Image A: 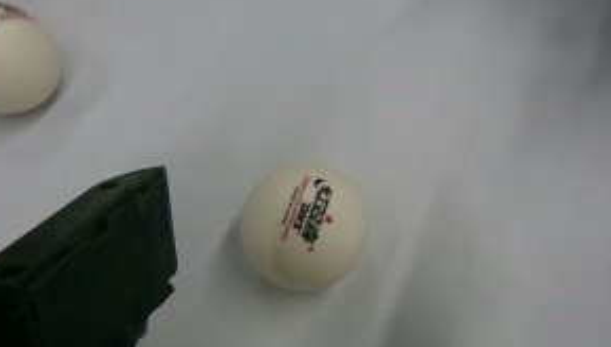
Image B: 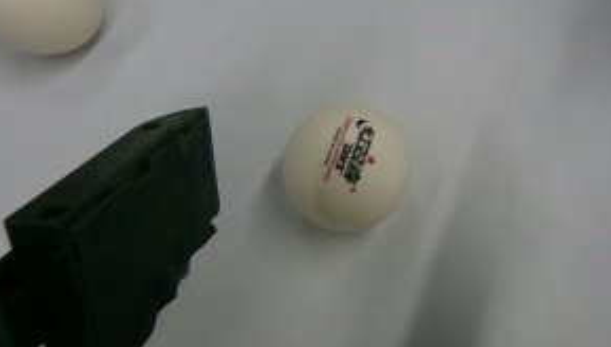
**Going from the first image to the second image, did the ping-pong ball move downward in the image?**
No

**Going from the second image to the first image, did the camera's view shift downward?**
No

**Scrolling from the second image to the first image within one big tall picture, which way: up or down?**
Up

